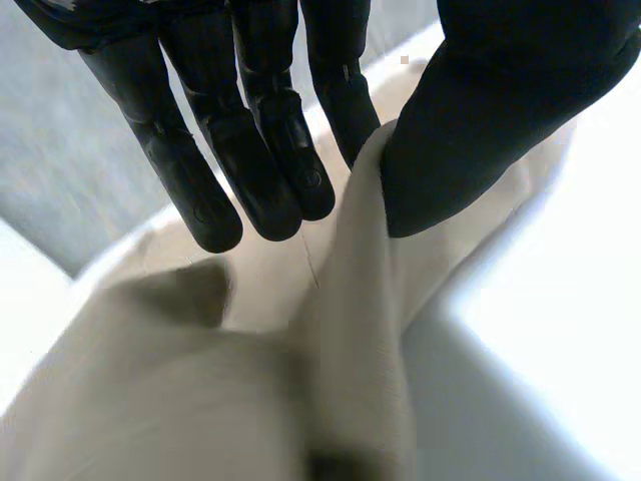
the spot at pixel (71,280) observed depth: 21.3 in
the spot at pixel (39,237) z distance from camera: 21.0 in
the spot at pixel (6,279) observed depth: 17.0 in
